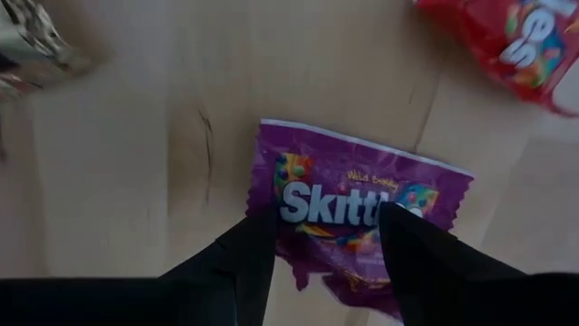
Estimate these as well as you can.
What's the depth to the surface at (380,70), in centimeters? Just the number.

10.0

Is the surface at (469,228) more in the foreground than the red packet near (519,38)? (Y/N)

N

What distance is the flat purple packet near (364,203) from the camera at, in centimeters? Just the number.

10.7

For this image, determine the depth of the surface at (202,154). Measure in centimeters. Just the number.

10.4

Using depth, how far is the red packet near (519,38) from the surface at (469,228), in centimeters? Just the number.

7.9

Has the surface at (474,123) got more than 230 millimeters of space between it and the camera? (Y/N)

N

